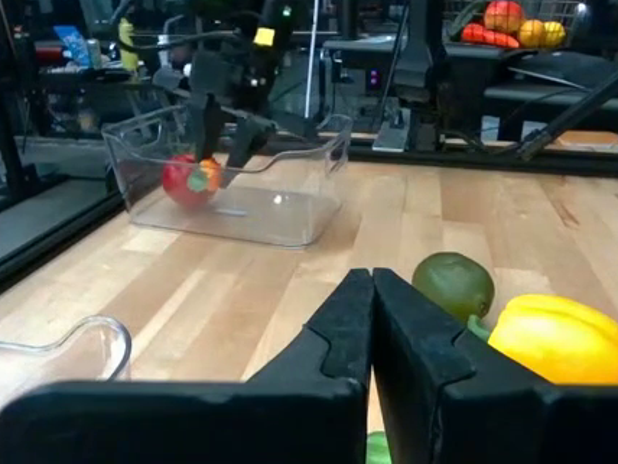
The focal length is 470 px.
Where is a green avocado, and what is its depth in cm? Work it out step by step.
Pixel: (451, 278)
Endpoints: (425, 260), (488, 306)
Size in the image = √((488 − 425)² + (306 − 260)²) = 78 px
Physical size ≈ 6.2 cm
Distance from the camera = focal length × physical size ÷ size in the image = 470 × 6.2 ÷ 78 = 37.4 cm
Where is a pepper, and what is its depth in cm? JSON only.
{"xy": [553, 334], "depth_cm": 26.0}
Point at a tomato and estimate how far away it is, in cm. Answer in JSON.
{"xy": [188, 182], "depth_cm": 49.3}
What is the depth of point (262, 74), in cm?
46.8
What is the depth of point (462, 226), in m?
0.54
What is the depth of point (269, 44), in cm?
46.5
